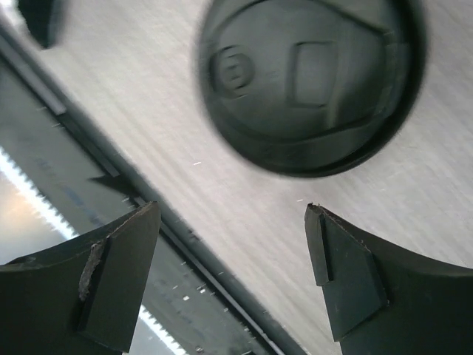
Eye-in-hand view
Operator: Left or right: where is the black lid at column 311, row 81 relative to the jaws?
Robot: right
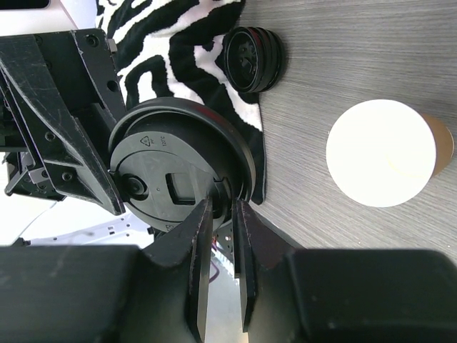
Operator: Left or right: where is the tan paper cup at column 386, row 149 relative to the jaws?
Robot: right
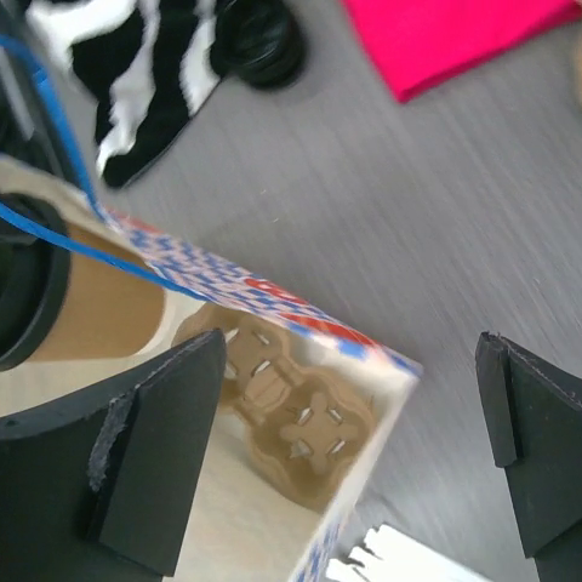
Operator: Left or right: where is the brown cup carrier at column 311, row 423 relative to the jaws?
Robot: left
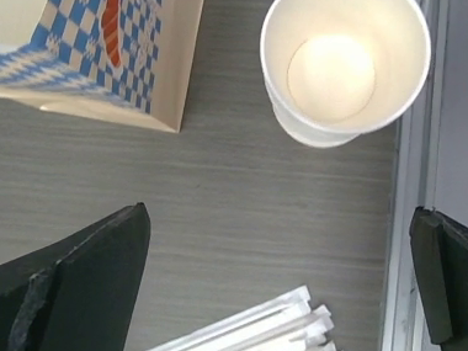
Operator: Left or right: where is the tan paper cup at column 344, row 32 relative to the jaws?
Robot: right
